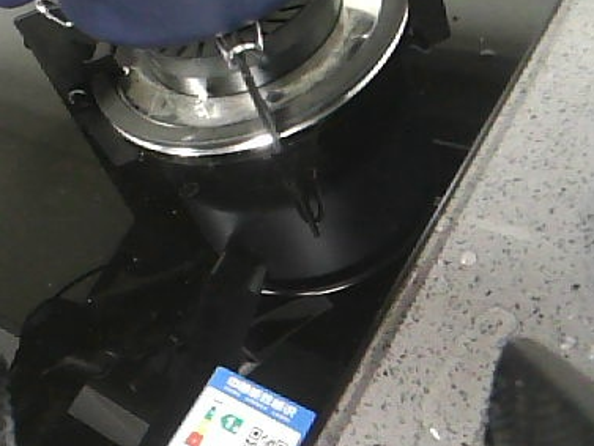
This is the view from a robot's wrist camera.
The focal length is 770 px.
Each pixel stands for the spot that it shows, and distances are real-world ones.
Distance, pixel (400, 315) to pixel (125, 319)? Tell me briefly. ~0.118 m
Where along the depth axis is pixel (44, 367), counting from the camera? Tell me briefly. It's roughly 0.327 m from the lens.
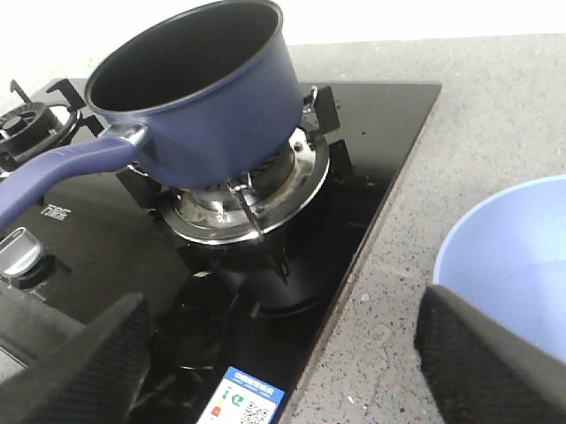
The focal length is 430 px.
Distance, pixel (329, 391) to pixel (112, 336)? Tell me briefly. ~0.217 m
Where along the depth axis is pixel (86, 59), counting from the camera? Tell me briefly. It's roughly 0.867 m from the lens.
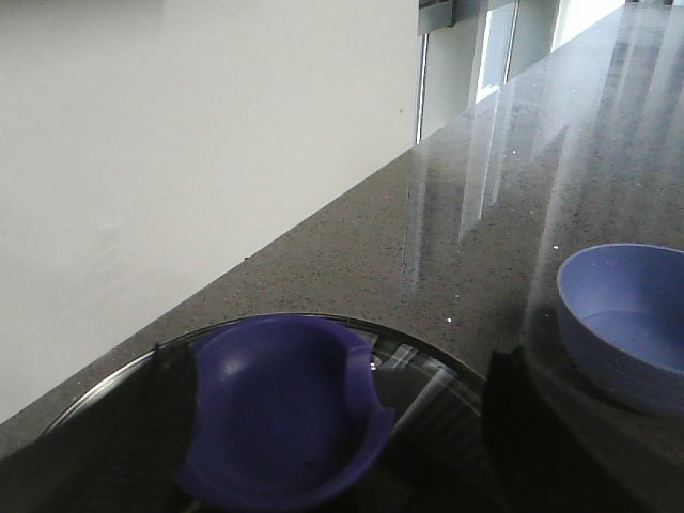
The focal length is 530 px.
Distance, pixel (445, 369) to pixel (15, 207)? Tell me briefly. ~0.273 m
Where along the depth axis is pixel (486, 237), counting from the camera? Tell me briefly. It's roughly 0.552 m from the lens.
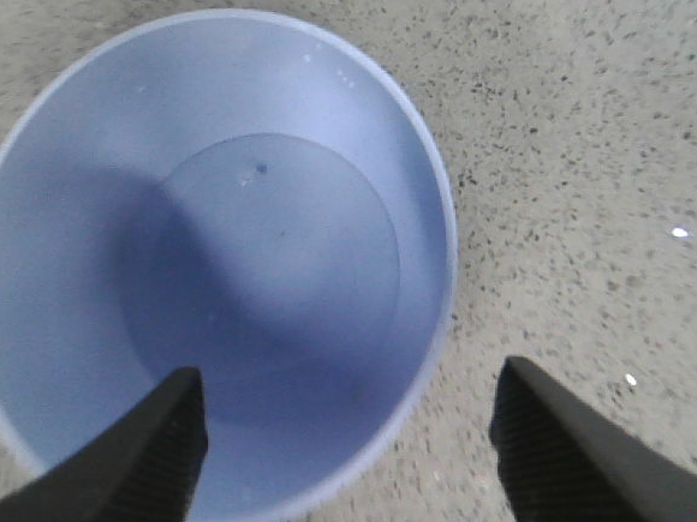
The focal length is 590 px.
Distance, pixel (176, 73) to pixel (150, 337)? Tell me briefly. ~0.099 m
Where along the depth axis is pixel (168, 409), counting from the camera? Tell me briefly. It's roughly 0.095 m from the lens.
